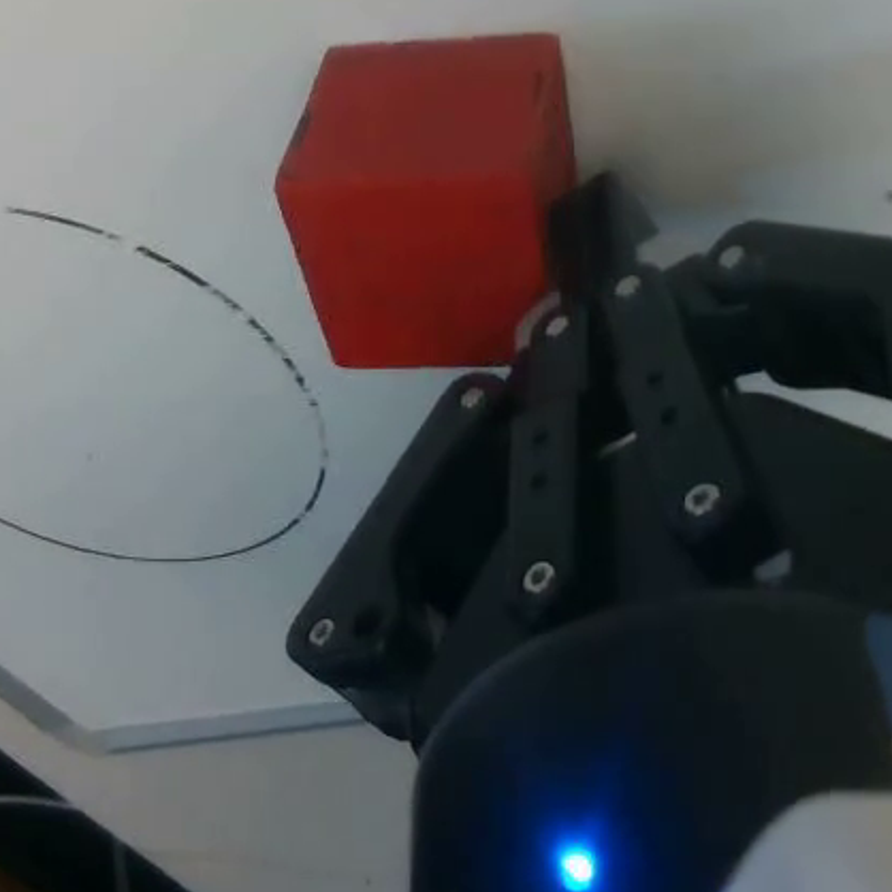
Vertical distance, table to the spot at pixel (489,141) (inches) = 1.2
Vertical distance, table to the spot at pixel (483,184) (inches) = 1.7
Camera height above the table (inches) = 9.1
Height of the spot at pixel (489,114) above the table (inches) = 0.8
